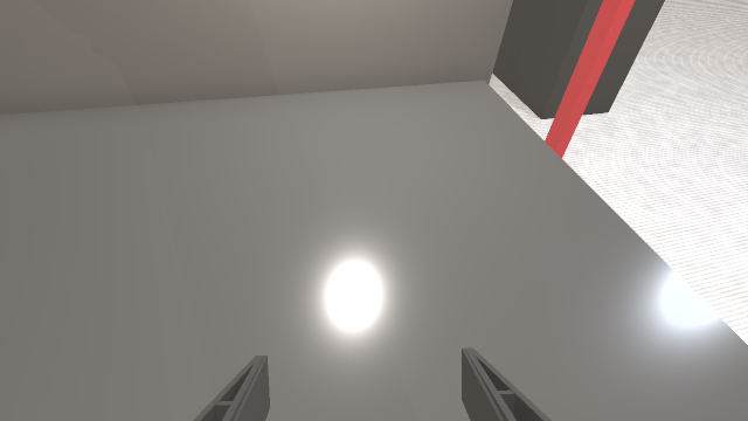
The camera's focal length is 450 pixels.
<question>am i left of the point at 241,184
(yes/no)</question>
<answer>no</answer>
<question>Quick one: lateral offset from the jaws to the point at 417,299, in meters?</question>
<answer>right 0.052 meters</answer>
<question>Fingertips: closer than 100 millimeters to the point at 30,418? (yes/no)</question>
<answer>no</answer>
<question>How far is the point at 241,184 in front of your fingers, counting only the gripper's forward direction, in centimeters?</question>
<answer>38.6 centimeters</answer>
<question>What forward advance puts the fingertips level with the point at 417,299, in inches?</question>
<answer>10.7 inches</answer>
